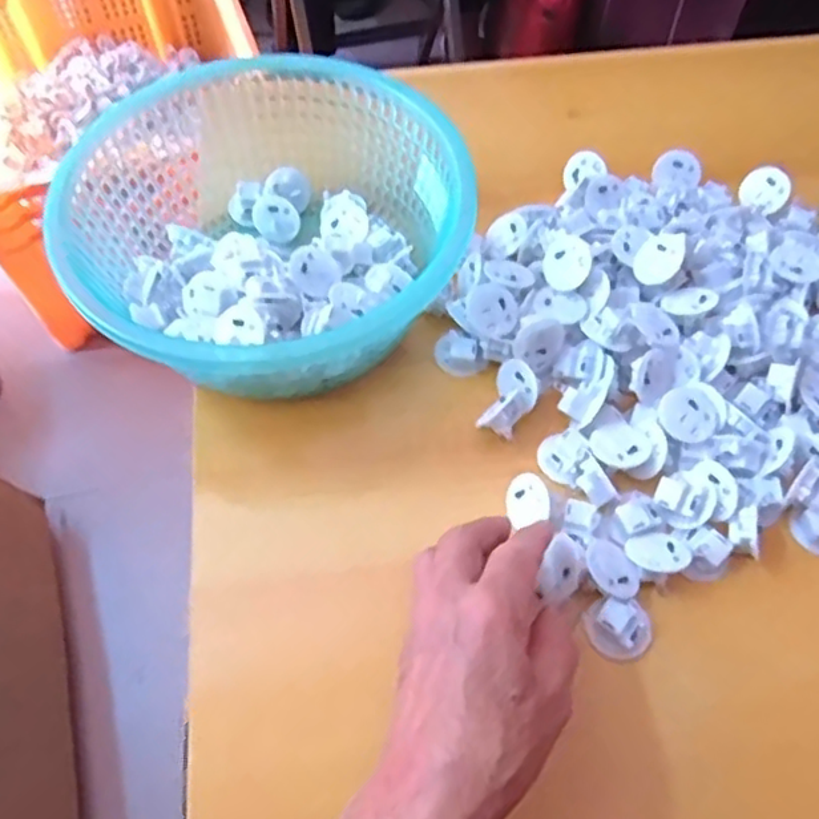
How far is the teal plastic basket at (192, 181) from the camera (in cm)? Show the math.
Endpoints: (43, 225), (475, 225)
Physical size ~ 27.1 cm
Apparent size = 475 - 43 = 432 px
Focal length ~ 770 px
Depth = focal length * physical size / apparent size = 770 * 27.1 / 432 = 48.3 cm
